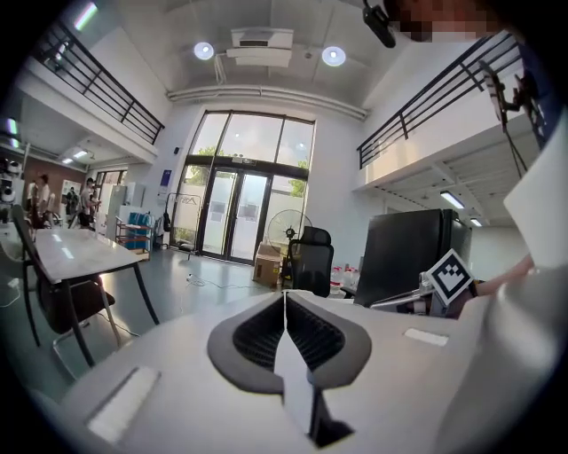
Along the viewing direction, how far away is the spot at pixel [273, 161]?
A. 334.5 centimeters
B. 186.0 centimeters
A.

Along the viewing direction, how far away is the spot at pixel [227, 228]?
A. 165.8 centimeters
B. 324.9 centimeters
B.

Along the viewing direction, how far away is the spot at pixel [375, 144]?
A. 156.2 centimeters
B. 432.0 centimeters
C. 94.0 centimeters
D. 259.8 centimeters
D.

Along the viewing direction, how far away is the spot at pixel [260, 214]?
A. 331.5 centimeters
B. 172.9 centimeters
A.

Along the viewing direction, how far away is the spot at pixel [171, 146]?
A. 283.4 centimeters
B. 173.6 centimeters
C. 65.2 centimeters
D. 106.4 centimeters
A.

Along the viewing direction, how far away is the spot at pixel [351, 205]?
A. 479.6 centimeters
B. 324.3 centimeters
B.

